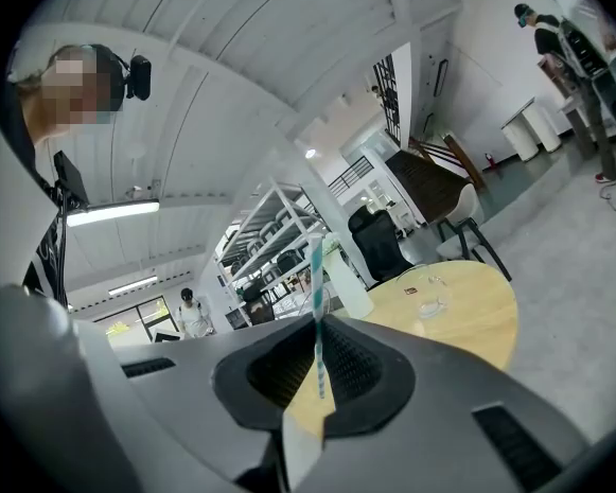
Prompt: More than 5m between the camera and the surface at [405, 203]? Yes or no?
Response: no

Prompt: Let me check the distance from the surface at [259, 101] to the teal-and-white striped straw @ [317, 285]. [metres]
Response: 2.35m

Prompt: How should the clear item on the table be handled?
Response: Grip it gently and keep it upright, since it may be fragile.

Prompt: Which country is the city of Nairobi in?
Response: Kenya.

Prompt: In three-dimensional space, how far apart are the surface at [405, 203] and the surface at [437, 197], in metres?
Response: 0.78m

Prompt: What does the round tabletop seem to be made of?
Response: Light wood or wood laminate.

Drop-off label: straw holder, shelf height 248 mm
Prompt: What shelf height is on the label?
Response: The label gives a shelf height of 248 mm.

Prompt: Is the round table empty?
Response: No, it has things on it.

